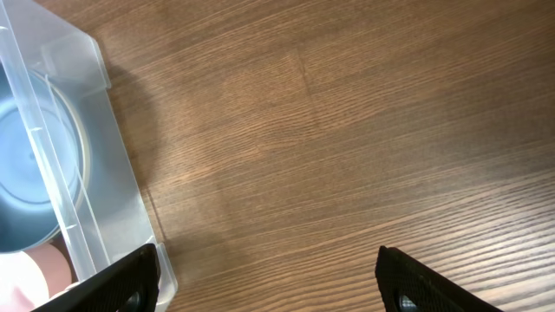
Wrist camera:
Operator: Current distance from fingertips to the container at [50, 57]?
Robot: 11.7 inches
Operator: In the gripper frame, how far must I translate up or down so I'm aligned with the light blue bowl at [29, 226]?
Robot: 5.4 inches down
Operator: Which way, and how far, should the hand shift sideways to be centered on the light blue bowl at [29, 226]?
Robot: 11.2 inches to the left
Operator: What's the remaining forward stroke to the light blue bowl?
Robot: 7.3 inches
